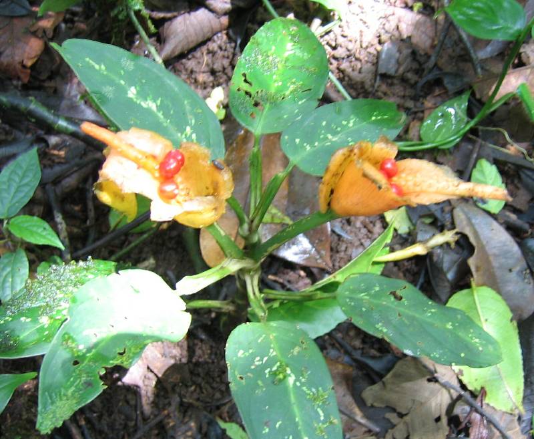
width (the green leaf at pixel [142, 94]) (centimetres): 4
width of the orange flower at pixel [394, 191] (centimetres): 3
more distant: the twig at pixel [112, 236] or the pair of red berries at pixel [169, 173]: twig
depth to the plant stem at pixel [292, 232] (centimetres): 40
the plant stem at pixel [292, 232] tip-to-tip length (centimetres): 5
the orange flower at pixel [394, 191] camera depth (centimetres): 35
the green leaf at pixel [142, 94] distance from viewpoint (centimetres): 40
